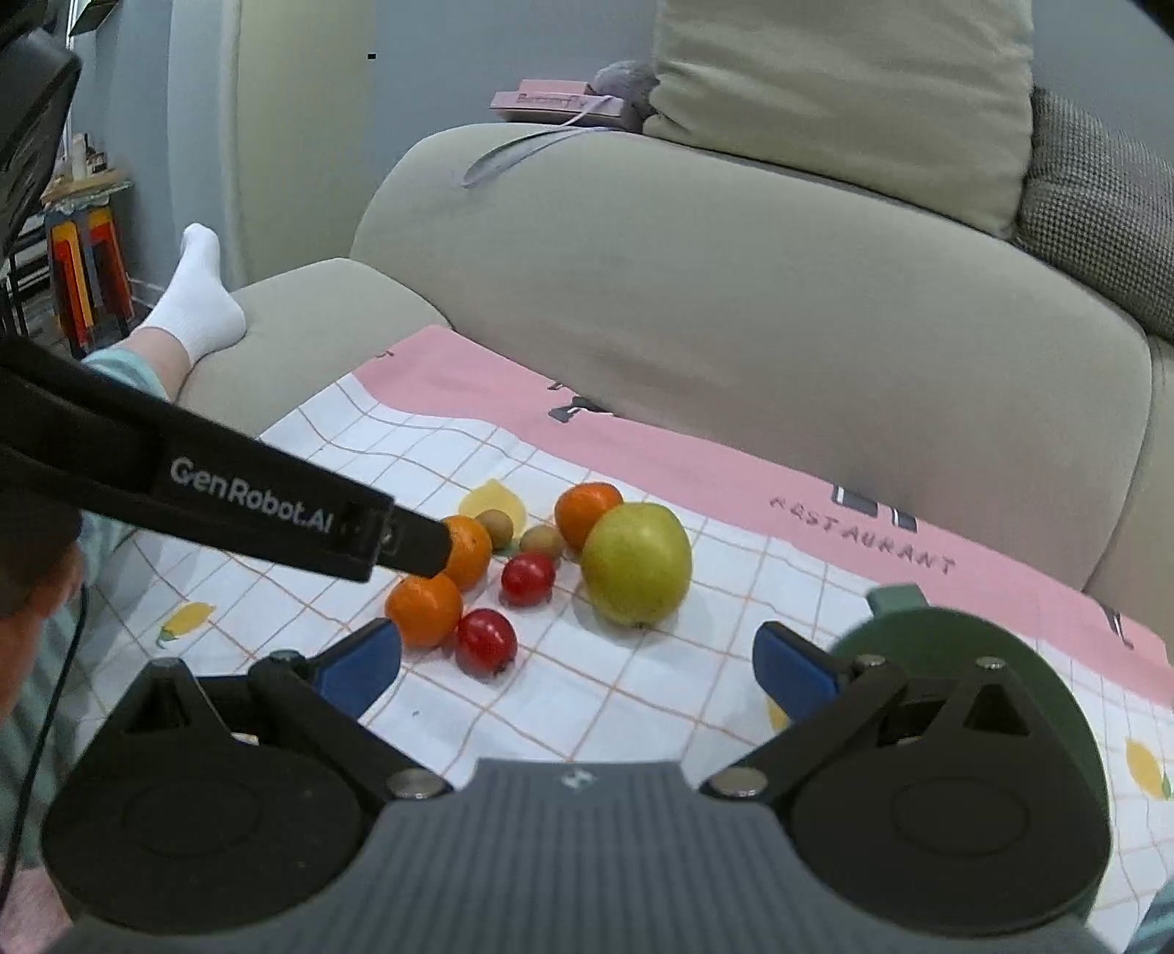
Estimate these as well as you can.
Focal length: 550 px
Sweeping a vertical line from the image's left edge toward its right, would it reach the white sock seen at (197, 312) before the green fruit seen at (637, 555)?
yes
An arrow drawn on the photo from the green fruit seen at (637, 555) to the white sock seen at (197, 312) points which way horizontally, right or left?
left
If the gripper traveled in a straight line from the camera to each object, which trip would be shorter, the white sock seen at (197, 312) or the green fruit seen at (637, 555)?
the green fruit
